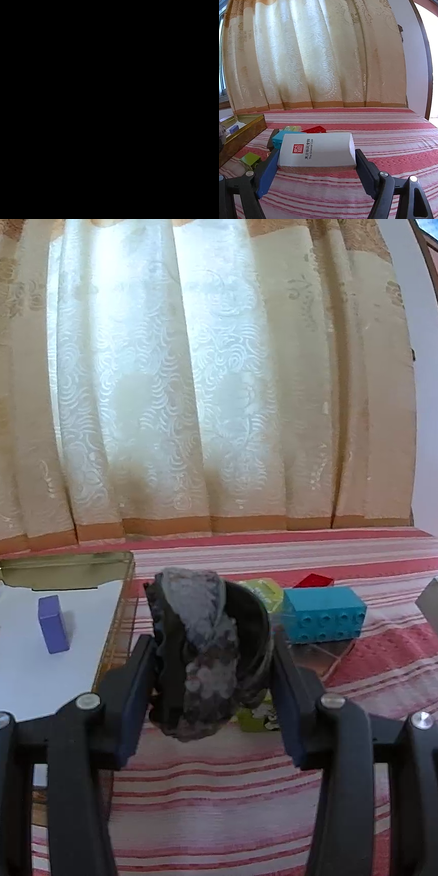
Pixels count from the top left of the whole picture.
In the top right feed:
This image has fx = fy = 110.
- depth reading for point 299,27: 44.1 centimeters
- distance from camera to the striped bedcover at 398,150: 21.8 centimeters
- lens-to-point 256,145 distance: 25.8 centimeters
